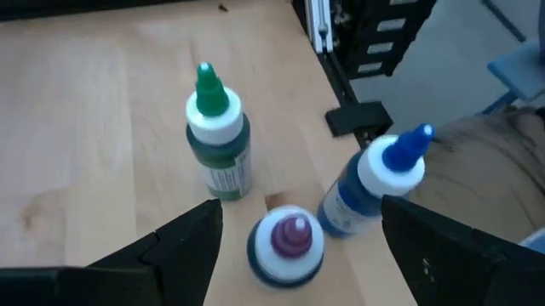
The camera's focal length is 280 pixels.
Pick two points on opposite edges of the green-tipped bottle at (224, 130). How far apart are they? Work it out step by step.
Physical span: about 3.1 cm
Edges: (186, 132), (249, 130)
Span in pixels = sqrt((249 - 186)^2 + (132 - 130)^2) = 63 px
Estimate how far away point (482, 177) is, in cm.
34.7
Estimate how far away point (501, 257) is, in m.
0.060
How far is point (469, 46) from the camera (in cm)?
109.6
